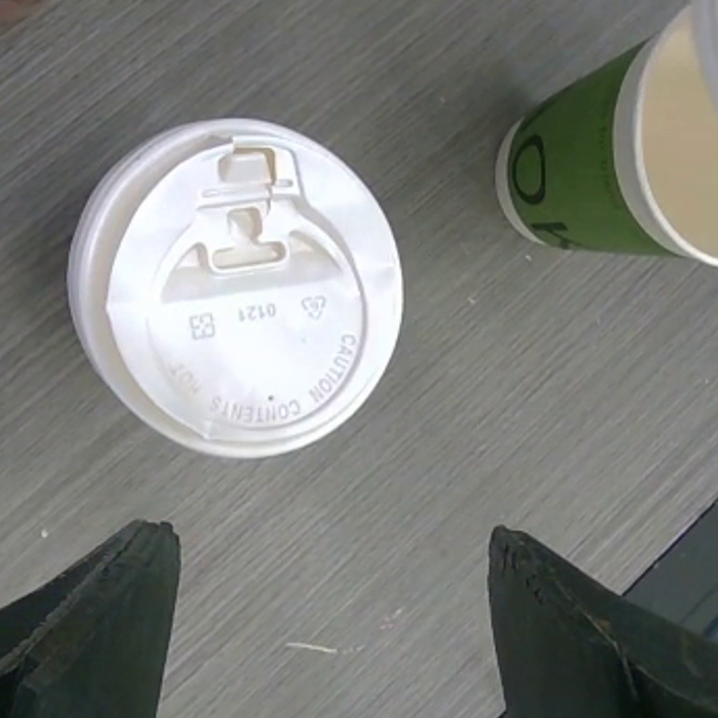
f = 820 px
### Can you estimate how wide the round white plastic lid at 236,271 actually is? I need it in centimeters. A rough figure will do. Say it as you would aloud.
nine centimetres

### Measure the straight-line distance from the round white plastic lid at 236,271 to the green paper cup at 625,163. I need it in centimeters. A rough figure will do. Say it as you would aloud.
fourteen centimetres

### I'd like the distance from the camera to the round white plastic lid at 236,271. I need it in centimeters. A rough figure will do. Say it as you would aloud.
twenty-one centimetres

